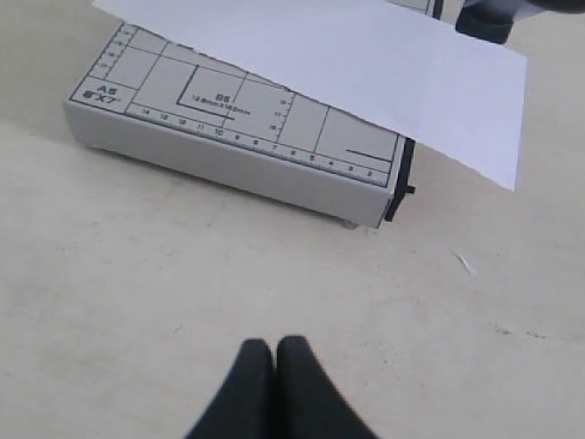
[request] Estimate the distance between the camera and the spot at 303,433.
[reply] About 3.2 in.
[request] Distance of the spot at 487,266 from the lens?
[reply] Around 12.8 in.
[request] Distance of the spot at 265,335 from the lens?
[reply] The spot at 265,335 sits about 11.4 in away.
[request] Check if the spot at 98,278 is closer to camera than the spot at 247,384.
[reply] No
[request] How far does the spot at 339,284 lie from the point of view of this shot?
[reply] Close to 12.2 in.
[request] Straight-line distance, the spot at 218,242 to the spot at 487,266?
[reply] About 5.8 in, straight-line.
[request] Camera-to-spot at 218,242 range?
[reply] 12.5 in, roughly.
